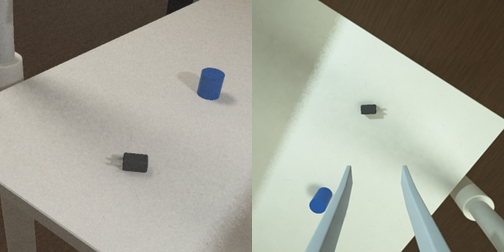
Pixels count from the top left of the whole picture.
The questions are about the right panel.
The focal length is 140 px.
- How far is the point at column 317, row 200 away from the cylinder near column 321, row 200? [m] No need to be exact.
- 0.01m.
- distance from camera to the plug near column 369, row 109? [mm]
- 380mm.
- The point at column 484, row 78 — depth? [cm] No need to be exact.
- 115cm.
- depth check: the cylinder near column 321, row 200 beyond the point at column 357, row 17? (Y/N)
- N.
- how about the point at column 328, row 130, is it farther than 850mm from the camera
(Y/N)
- N.
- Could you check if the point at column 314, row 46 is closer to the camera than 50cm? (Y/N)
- Y.
